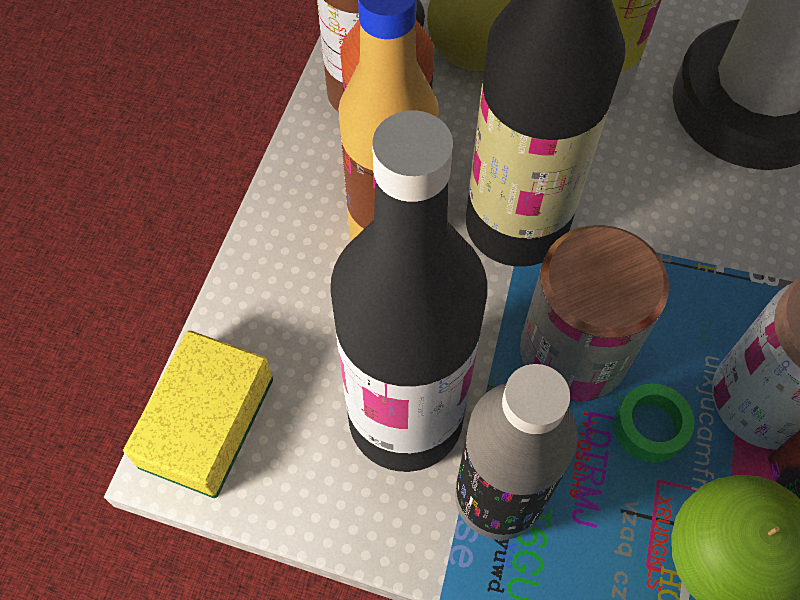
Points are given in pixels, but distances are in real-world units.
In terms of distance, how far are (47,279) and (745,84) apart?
4.093ft

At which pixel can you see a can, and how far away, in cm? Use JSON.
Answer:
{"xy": [594, 307], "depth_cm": 52.5}

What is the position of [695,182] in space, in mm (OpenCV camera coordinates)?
(222, -88, 698)

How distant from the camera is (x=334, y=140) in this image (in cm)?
71.4

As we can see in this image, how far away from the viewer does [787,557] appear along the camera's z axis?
49.8 centimetres

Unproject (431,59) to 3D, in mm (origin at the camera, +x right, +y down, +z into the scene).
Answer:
(20, -155, 599)

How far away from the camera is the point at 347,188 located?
2.003ft

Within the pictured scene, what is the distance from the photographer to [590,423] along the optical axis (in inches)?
24.02

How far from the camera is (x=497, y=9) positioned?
0.683m

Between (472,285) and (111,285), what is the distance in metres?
1.257

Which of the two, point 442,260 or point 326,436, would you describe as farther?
point 326,436

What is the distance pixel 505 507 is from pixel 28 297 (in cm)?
126.3

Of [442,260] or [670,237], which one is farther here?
[670,237]

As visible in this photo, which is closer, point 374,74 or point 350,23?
point 374,74

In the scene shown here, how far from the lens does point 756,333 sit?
0.539 meters

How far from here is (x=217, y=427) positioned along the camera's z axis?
1.878 ft

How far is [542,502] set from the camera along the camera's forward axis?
1.680ft

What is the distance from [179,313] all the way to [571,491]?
3.529ft
